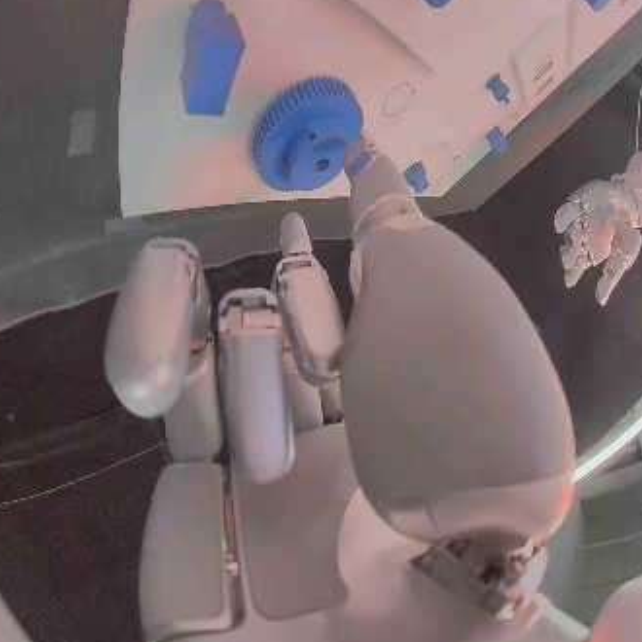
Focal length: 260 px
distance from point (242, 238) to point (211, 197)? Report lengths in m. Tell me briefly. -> About 0.065 meters apart.
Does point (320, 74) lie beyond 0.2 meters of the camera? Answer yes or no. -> No
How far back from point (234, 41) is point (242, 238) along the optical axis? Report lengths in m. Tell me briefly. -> My estimate is 0.155 meters.
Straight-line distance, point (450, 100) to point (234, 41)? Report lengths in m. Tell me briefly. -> About 0.177 meters.
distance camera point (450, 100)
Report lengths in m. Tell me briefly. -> The camera is 0.153 meters from point (450, 100).
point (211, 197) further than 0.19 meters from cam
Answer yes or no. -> No
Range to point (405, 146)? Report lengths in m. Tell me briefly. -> Point (405, 146) sits about 0.190 meters away.
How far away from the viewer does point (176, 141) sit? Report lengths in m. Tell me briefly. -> Estimated at 0.094 meters.
